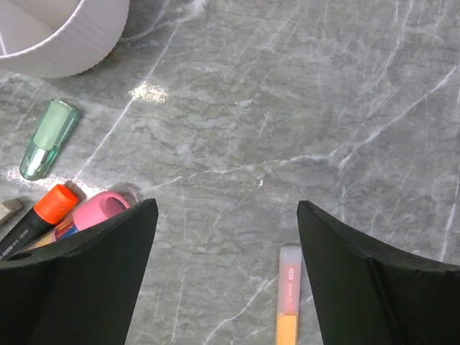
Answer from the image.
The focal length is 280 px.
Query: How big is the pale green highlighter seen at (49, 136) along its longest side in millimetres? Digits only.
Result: 87
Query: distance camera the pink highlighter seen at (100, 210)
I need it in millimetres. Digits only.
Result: 253
